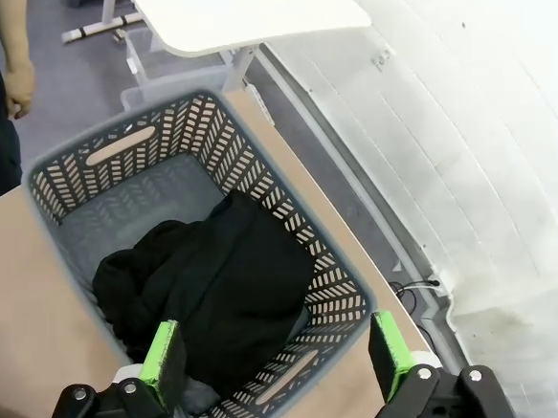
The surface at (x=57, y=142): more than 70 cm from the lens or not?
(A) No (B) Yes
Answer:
B
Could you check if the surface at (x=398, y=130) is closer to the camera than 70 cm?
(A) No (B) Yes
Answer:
A
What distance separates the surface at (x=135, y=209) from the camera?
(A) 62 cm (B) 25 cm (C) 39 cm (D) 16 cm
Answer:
C
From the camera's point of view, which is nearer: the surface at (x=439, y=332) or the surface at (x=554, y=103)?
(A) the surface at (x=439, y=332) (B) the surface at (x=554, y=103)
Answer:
B
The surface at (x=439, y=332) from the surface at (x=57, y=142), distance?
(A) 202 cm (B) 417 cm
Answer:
A
